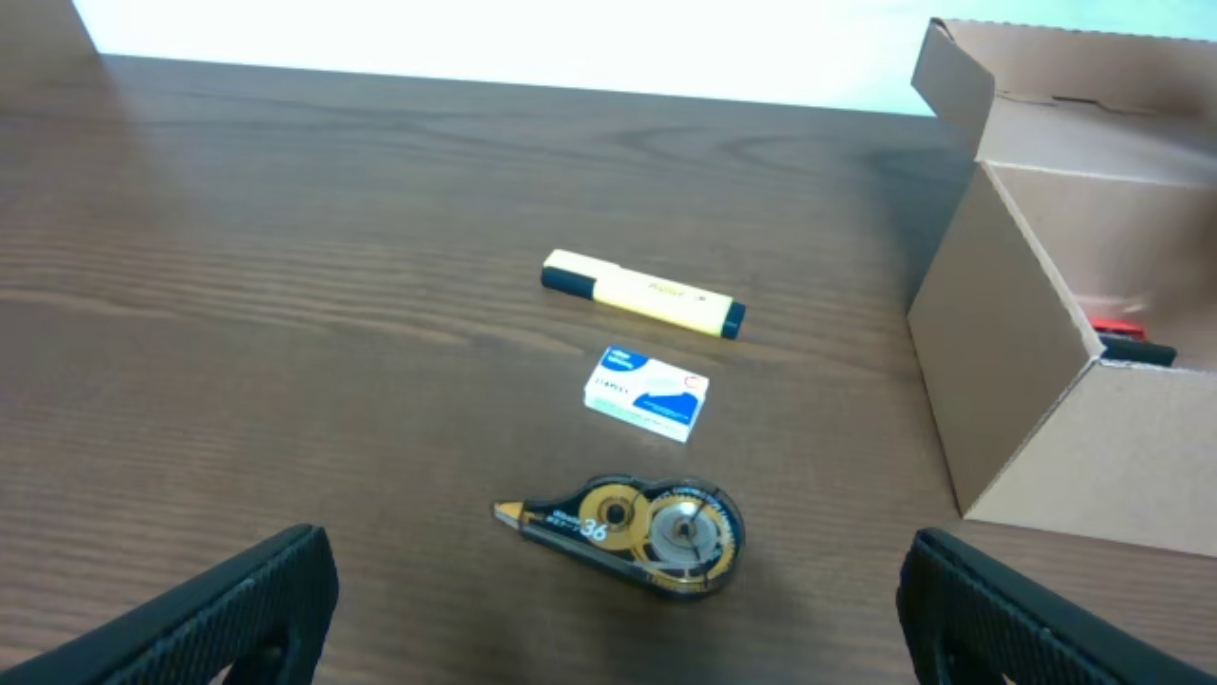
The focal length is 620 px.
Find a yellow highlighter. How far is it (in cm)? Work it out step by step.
Pixel: (577, 274)
Opposite edges: (545, 265), (740, 322)
Span in the image = sqrt((740 - 545)^2 + (322 - 265)^2) = 203 px
Actual span ≈ 11.4 cm
Depth = focal length * actual span / span in the image = 620 * 11.4 / 203 = 34.8 cm
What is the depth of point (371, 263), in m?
0.374
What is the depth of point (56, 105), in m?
0.514
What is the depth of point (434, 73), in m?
0.587
